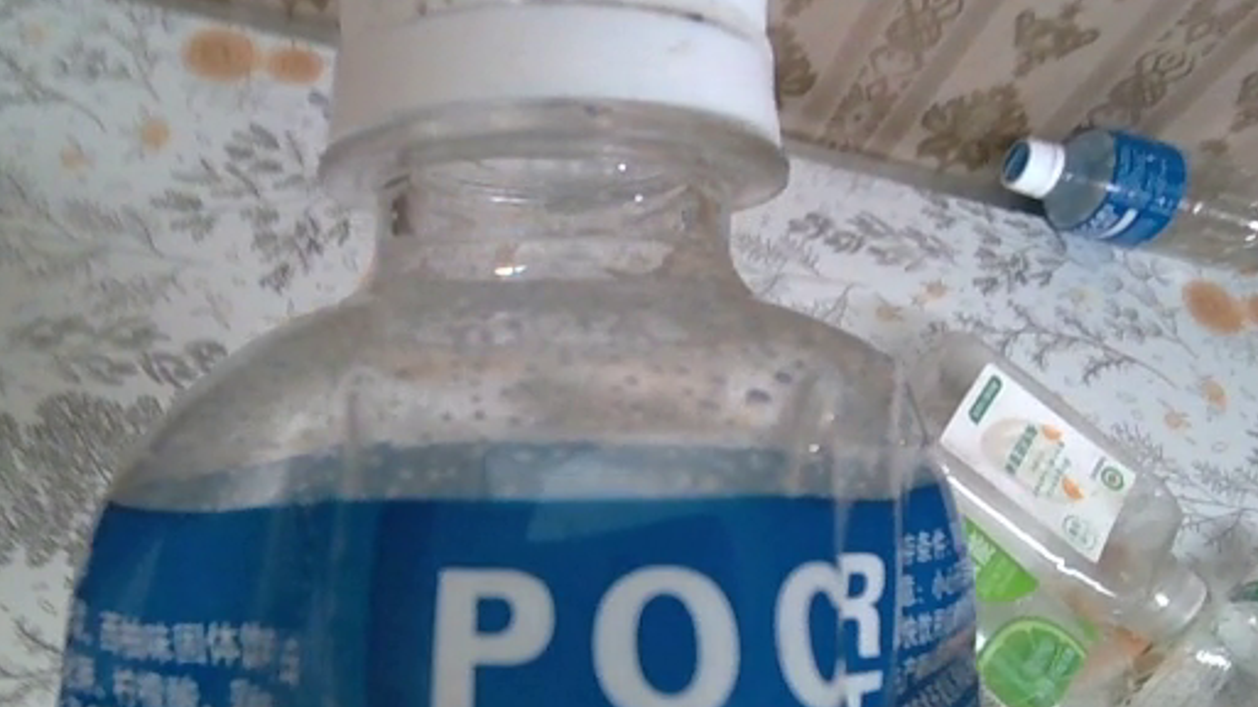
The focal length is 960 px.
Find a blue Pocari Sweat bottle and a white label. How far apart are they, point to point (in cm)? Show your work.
Blue Pocari Sweat bottle: pixel (521, 627), depth: about 5.3 cm
White label: pixel (1006, 433), depth: about 44.7 cm
Difference in the image plane: about 22.3 cm
Depth difference = 44.7 - 5.3 = 39.4 cm
Total distance = sqrt(difference in the image plane^2 + depth difference^2) = sqrt(22.3^2 + 39.4^2) = 45.3 cm
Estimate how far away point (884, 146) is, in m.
0.611
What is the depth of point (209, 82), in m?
0.517
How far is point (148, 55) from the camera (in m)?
0.518
